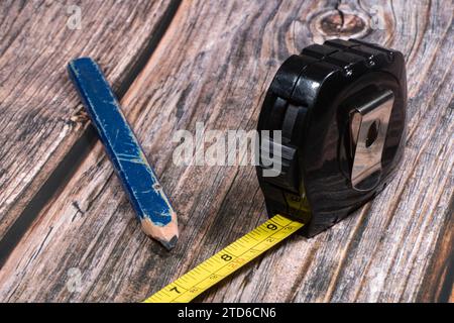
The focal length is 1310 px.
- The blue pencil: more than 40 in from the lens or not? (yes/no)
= no
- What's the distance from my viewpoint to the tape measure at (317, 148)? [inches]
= 20.5
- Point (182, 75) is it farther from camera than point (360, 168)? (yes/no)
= yes
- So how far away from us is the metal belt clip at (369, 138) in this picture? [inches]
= 21.3
